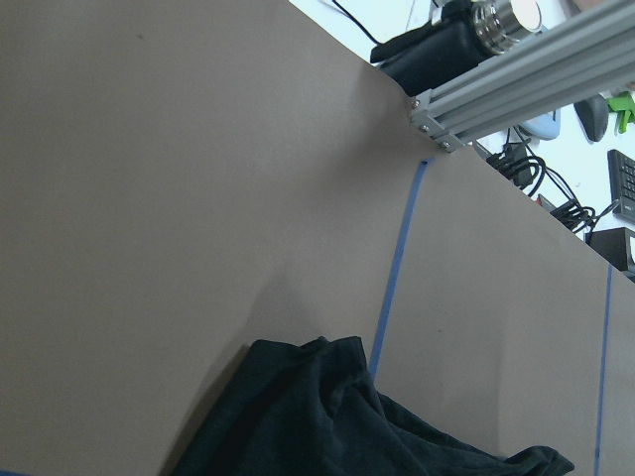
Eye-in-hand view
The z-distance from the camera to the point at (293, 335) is 35.8 centimeters.
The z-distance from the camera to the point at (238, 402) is 30.6 centimeters.
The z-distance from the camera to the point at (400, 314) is 42.5 centimeters.
